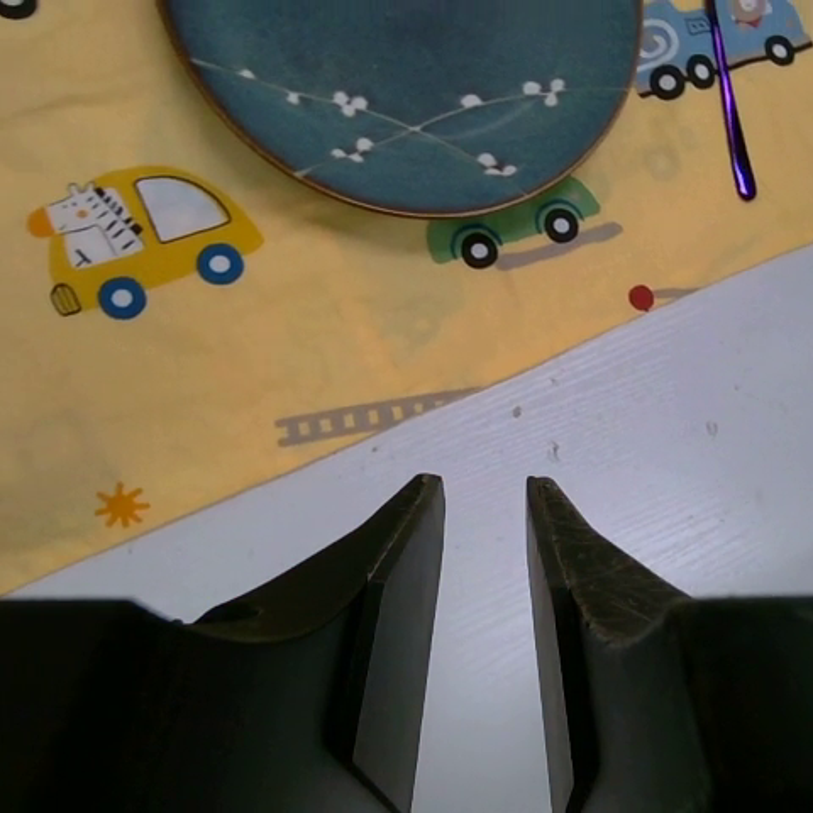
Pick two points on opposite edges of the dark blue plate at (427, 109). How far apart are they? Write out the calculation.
True size ≈ 17.5 cm
Edge pixels: (217, 108), (619, 108)
Size in pixels = 619 − 217 = 402 px
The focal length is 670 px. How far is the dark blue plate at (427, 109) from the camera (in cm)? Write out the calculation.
Distance from the camera = focal length × true size / size in pixels = 670 × 17.5 / 402 = 29.2 cm
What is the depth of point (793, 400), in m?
0.365
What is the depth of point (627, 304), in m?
0.338
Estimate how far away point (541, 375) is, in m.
0.327
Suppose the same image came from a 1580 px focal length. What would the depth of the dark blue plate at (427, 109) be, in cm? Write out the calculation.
Distance from the camera = focal length × true size / size in pixels = 1580 × 17.5 / 402 = 68.8 cm
